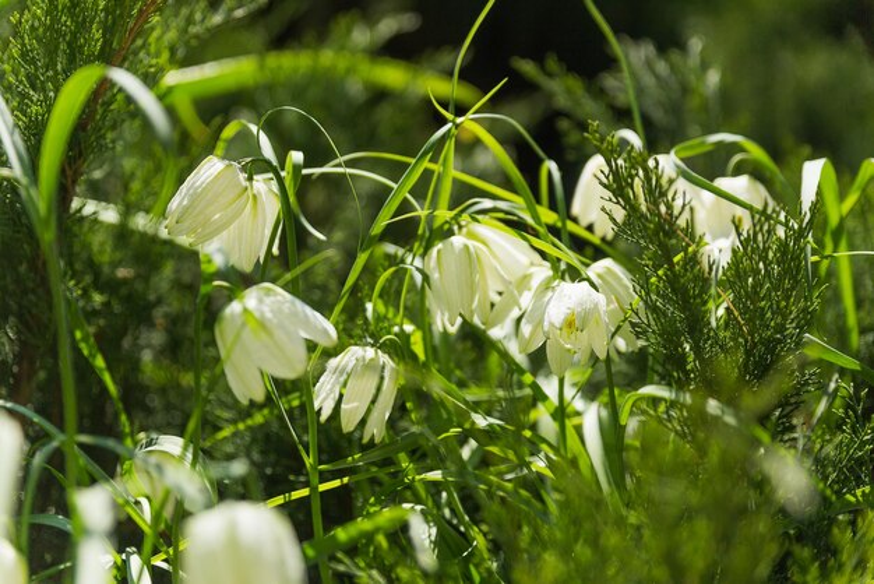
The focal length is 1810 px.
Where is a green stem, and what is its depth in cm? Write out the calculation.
Location: (64, 379)
Edges: (50, 234), (76, 541)
Span in pixels = √((76 − 50)² + (541 − 234)²) = 308 px
True span ≈ 10.2 cm
Distance = focal length × true span ÷ span in pixels = 1810 × 10.2 ÷ 308 = 59.9 cm
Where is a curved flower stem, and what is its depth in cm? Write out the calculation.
Location: (613, 400)
Edges: (608, 351), (620, 447)
Span in pixels = √((620 − 608)² + (447 − 351)²) = 97 px
True span ≈ 4.1 cm
Distance = focal length × true span ÷ span in pixels = 1810 × 4.1 ÷ 97 = 76.5 cm
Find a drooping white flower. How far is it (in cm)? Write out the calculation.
Location: (267, 338)
Edges: (225, 373), (309, 306)
Span in pixels = √((309 − 225)² + (373 − 306)²) = 107 px
True span ≈ 3.8 cm
Distance = focal length × true span ÷ span in pixels = 1810 × 3.8 ÷ 107 = 64.3 cm
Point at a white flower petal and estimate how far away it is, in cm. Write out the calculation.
Location: (383, 403)
Edges: (373, 440), (393, 362)
Span in pixels = √((393 − 373)² + (440 − 362)²) = 81 px
True span ≈ 3.3 cm
Distance = focal length × true span ÷ span in pixels = 1810 × 3.3 ÷ 81 = 73.7 cm
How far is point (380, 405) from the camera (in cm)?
73.9
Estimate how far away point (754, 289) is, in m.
0.743
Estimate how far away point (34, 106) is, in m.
0.792
